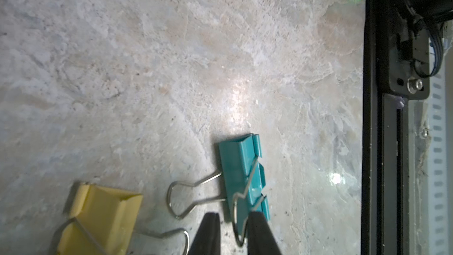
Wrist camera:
[request] To grab the yellow clip at (98,231), should the gripper head left or right in the camera's view?
[reply] Left.
[request] If the teal clip at (243,171) and the yellow clip at (98,231) traded places in a tray, with the yellow clip at (98,231) moving to where the teal clip at (243,171) is, which way in the image would the yellow clip at (98,231) move, right or left?
[reply] Right.
